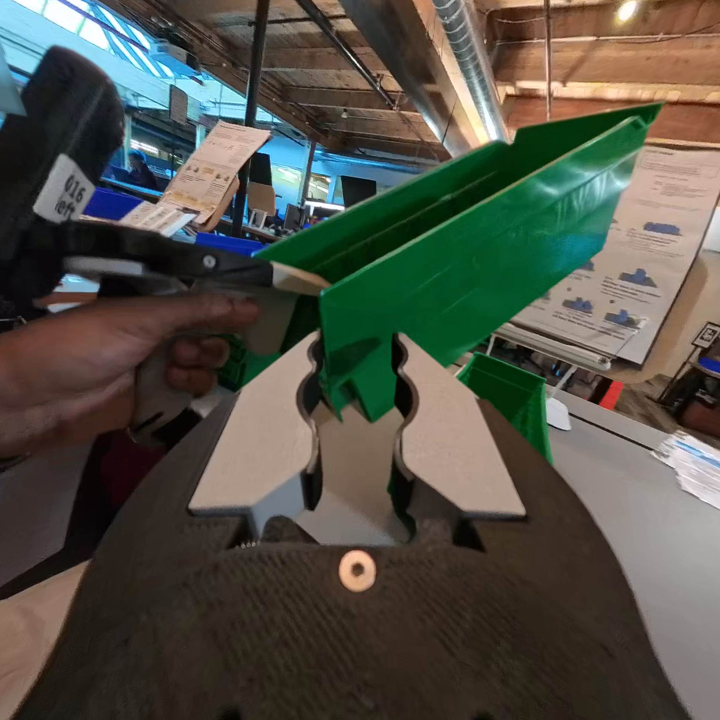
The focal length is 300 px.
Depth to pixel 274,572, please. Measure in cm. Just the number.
4.9
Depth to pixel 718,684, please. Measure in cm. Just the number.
21.5
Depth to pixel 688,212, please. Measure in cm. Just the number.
51.1
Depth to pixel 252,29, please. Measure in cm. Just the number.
472.6
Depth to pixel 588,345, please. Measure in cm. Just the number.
50.2
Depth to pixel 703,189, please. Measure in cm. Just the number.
52.3
